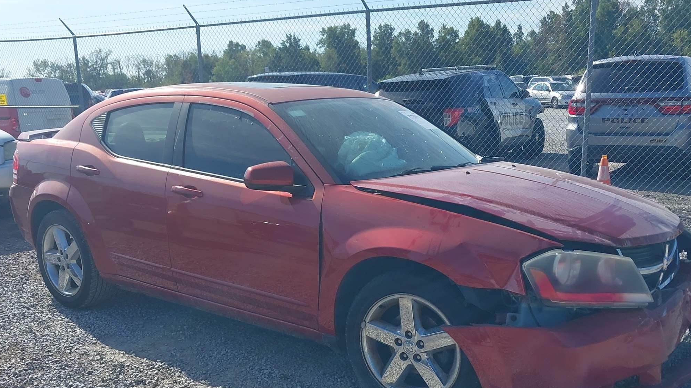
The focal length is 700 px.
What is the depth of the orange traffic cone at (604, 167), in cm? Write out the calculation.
Edge pixels: (603, 154), (605, 184)
Real span ≈ 29.2 cm
Span in the image = √((605 − 603)² + (184 − 154)²) = 30 px
Distance = focal length × real span / span in the image = 700 × 29.2 / 30 = 681.3 cm
